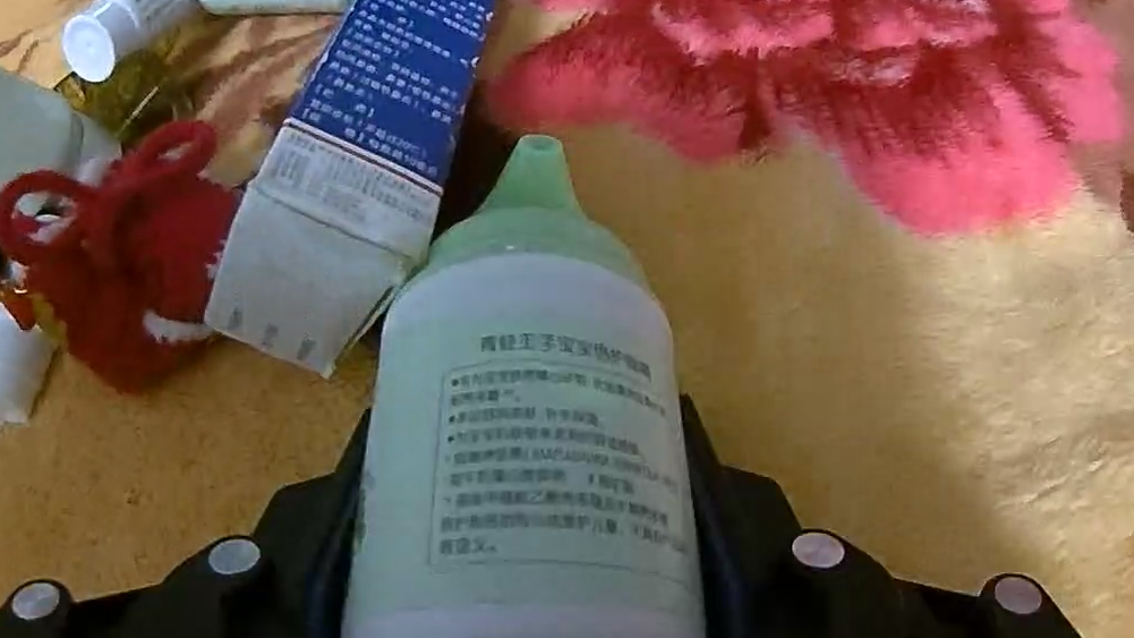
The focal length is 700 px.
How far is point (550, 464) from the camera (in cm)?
7.8
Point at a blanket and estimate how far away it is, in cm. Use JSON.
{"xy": [1009, 240], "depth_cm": 14.1}
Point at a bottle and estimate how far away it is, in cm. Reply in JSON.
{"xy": [525, 558], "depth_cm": 7.1}
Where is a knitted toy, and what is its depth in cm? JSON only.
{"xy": [122, 256], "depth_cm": 14.0}
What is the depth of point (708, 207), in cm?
15.8
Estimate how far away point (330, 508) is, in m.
0.085
